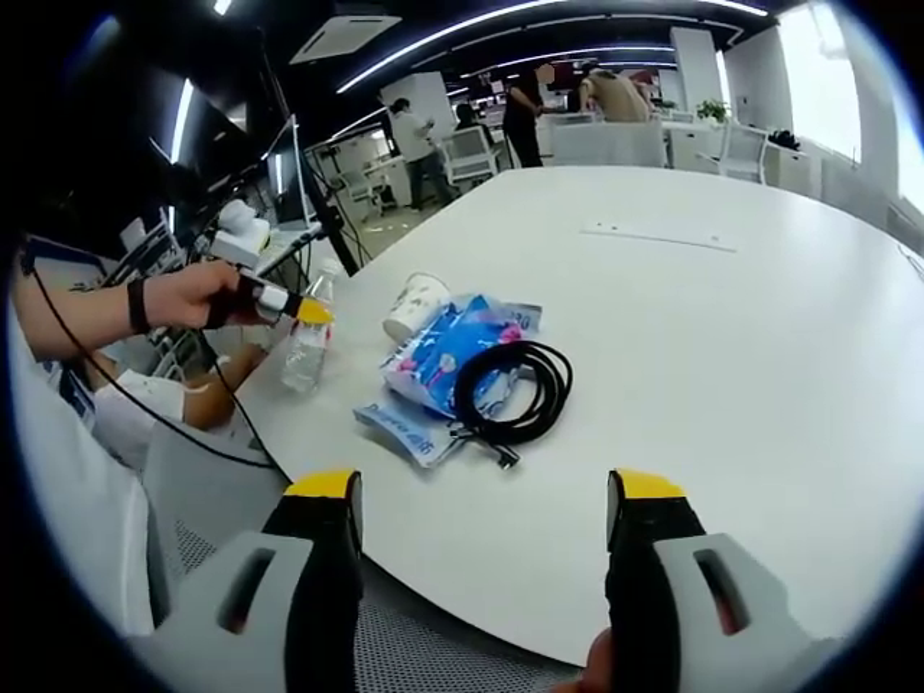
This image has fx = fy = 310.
What's the camera depth reading for the tissue pack at x=441, y=350? Use centimetres.
~30.3 cm
What's the end-to-end length of the cup at x=415, y=306? Use centimetres.
~9.4 cm
In three-dimensional space, how far apart are the desk at x=722, y=332 and the cup at x=415, y=306? Use centimetres.
~37.2 cm
Tell me: the flat packet at x=404, y=426 or the bottle at x=306, y=347, which is nearer the camera?
the flat packet
